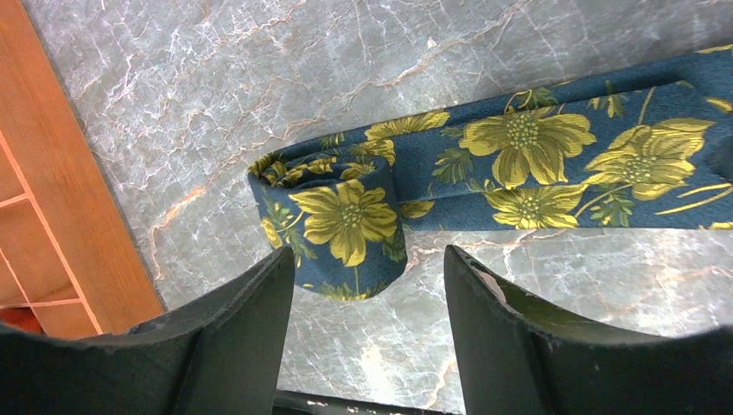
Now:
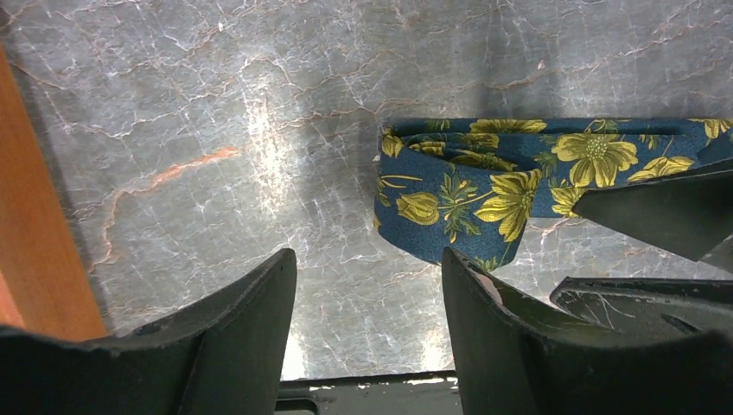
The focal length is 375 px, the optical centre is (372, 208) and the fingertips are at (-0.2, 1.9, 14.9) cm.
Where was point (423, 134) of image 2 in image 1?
[319, 152]
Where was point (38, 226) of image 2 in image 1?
[111, 254]
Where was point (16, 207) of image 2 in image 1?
[92, 243]
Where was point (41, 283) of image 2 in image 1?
[111, 292]
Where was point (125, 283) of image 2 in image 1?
[172, 294]
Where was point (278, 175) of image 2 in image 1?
[233, 206]
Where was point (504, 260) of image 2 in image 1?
[361, 288]
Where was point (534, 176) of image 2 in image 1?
[346, 190]
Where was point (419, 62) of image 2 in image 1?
[305, 80]
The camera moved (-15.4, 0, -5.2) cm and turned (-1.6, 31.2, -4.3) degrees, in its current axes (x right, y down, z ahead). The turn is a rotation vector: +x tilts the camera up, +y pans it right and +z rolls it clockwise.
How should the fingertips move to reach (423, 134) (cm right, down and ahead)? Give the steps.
In image 1: (319, 152)
Lens distortion: small
Without the rotation = (319, 152) rotated by (1.6, -31.2, 4.3) degrees = (72, 110)
Parallax in x = 72 − 423 = -351 px
Pixels from centre = 72 − 372 = -300 px
Depth = (focal length × move right − pixels from centre × move ahead) ÷ parallax = (375 × (-15.4) − (-300) × (-5.2)) ÷ (-351) = (-5775 − 1560) ÷ (-351) = -7335 ÷ (-351) = 20.9 cm
Right of the camera = (x − centre x) × depth ÷ focal length = (423 − 372) × 20.9 ÷ 375 = 2.8 cm
Down from the camera = (y − centre y) × depth ÷ focal length = (134 − 208) × 20.9 ÷ 375 = -4.1 cm
Offset = (right, down, depth) − fingertips = (2.8, -4.1, 20.9) − (-0.2, 1.9, 14.9) = (3.0, -6.0, 6.0) cm
Would closing now pinch that exact spot? no
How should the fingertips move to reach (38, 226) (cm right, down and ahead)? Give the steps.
In image 1: (111, 254)
Lens distortion: small
Without the rotation = (111, 254) rotated by (1.6, -31.2, 4.3) degrees = (-476, 232)
Parallax in x = -476 − 38 = -514 px
Pixels from centre = -476 − 372 = -848 px
Depth = (focal length × move right − pixels from centre × move ahead) ÷ parallax = (375 × (-15.4) − (-848) × (-5.2)) ÷ (-514) = (-5775 − 4409.6) ÷ (-514) = -10184.6 ÷ (-514) = 19.8 cm
Right of the camera ≈ -17.9 cm
Down from the camera ≈ 0.9 cm
Offset = (right, down, depth) − fingertips = (-17.9, 0.9, 19.8) − (-0.2, 1.9, 14.9) = (-17.7, -1.0, 4.9) cm
Would closing now pinch that exact spot? no
